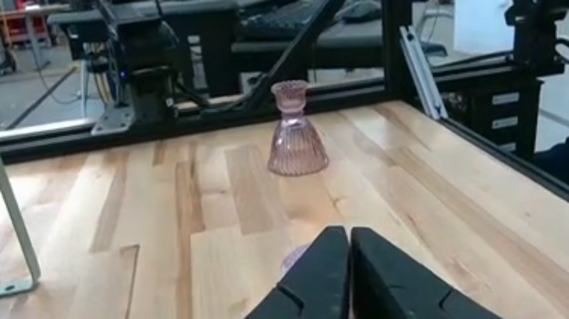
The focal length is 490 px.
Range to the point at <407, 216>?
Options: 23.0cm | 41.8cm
41.8cm
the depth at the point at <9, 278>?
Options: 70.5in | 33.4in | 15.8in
15.8in
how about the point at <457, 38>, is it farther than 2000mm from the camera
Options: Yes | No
Yes
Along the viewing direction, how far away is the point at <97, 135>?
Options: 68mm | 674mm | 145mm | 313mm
674mm
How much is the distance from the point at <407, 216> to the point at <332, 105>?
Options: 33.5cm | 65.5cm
33.5cm
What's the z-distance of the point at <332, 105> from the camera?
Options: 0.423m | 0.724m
0.724m
